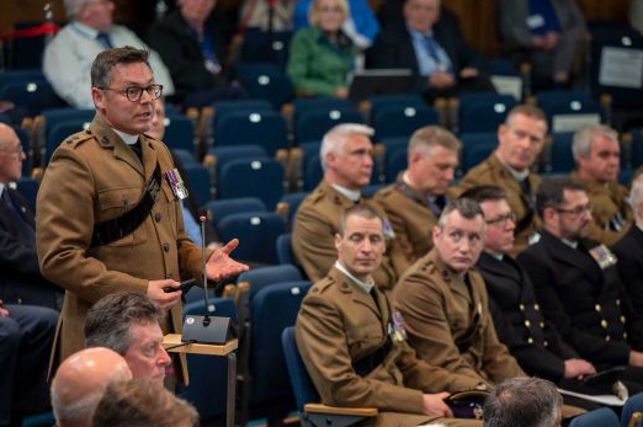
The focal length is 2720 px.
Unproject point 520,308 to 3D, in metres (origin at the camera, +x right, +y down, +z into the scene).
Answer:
(0.79, 0.38, 10.86)

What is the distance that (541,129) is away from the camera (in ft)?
43.3

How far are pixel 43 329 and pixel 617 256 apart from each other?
3.41 metres

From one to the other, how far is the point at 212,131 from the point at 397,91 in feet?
7.61

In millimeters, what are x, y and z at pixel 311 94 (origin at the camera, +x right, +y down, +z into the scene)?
(-63, -722, 16440)

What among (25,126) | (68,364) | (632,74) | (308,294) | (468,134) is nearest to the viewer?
(68,364)

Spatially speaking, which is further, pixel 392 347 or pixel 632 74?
pixel 632 74

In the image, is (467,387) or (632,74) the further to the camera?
(632,74)

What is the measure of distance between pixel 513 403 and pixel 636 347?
4.58 m

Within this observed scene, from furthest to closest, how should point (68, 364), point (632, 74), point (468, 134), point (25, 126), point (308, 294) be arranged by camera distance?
point (632, 74)
point (468, 134)
point (25, 126)
point (308, 294)
point (68, 364)

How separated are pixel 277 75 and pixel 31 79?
2.34m

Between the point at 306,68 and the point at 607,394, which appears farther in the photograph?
the point at 306,68

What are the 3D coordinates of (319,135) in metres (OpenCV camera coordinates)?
(-0.01, -0.42, 14.88)

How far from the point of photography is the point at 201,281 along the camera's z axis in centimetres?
753

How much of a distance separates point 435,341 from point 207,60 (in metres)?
6.41

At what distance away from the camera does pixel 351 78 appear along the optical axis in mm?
16408

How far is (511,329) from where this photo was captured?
1075cm

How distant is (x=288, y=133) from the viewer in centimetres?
1507

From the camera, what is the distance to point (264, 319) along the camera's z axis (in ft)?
33.1

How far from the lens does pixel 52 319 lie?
31.2 ft

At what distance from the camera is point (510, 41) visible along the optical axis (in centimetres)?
1933

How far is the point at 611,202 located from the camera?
13354 millimetres

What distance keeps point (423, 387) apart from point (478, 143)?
17.3 ft
